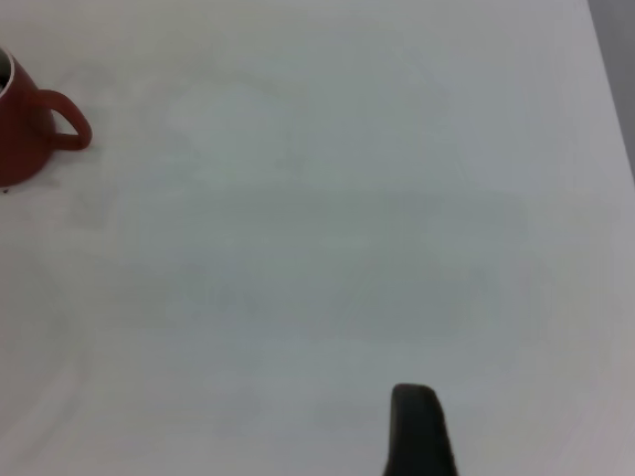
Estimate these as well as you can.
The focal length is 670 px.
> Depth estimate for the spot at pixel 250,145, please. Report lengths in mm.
around 588 millimetres
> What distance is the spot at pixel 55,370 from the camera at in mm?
around 479 millimetres
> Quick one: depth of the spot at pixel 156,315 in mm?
around 504 millimetres
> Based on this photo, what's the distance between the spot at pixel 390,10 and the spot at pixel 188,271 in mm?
around 345 millimetres
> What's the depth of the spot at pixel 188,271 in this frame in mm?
around 524 millimetres
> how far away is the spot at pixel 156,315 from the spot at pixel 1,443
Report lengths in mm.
around 133 millimetres
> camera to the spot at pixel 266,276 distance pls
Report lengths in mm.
around 524 millimetres
